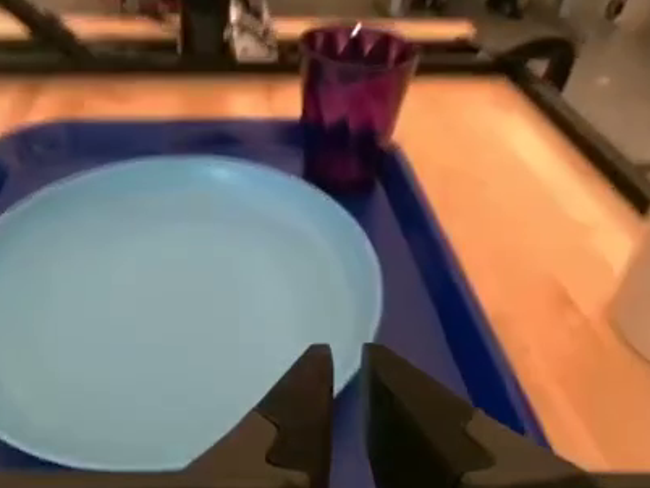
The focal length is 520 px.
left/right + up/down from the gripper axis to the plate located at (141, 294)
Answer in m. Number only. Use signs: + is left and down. 0.108, 0.073
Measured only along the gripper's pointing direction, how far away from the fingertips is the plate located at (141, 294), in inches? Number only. 8.2
